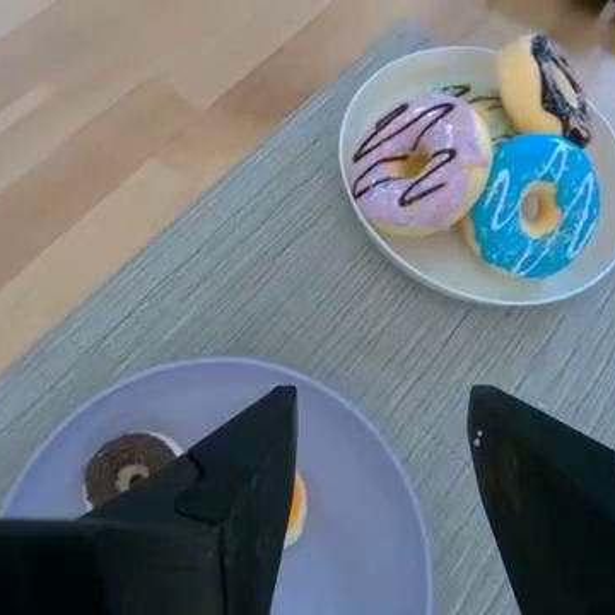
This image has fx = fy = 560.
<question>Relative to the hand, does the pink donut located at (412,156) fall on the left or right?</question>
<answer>right</answer>
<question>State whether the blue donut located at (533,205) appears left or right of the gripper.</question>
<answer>right</answer>
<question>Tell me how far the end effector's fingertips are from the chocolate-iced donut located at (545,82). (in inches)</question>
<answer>11.5</answer>
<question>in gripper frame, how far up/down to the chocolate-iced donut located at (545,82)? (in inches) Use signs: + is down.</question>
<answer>-2.9</answer>
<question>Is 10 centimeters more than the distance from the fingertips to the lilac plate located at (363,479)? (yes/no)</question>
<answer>No.</answer>
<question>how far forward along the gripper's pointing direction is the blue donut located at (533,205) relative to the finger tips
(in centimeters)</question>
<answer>21.7</answer>
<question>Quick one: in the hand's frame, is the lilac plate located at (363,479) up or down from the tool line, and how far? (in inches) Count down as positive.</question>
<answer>4.6</answer>
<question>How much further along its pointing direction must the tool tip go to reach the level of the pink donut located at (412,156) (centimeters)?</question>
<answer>24.0</answer>
